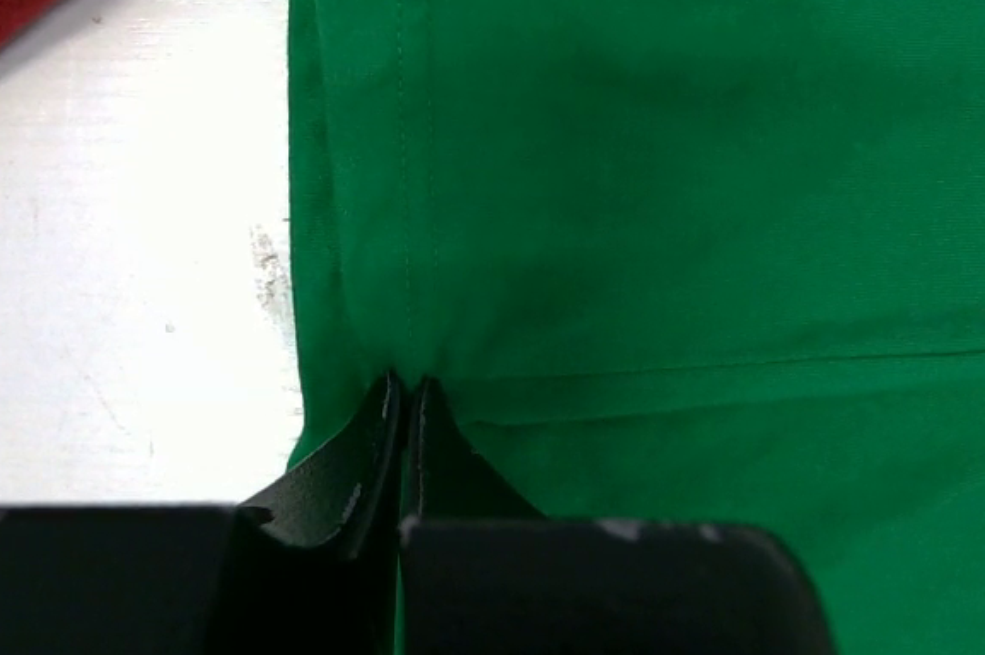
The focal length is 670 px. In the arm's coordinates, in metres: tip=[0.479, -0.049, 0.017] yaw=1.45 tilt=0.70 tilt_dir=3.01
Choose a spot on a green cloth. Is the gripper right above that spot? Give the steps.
Green cloth: at (637, 156)
Where the gripper would land: (410, 385)
Error right in the picture ~ 0.047 m
Error up in the picture ~ 0.051 m
Picture right, in the arm's axes = (cos(yaw), sin(yaw)) = (cos(1.45), sin(1.45)) = (0.121, 0.993)
Picture up, in the arm's axes = (-sin(yaw), cos(yaw)) = (-0.993, 0.121)
Move = error right * picture right + error up * picture up = 0.047 * (0.121, 0.993) + 0.051 * (-0.993, 0.121) = (-0.045, 0.053) m
Goal = tip + move = (0.479, -0.049) + (-0.045, 0.053) = (0.434, 0.004) m
Length of the move = sqrt((-0.045)**2 + 0.053**2) = 0.070 m
Lined up (within 0.02 m)? 0.070 >= 0.02, so no
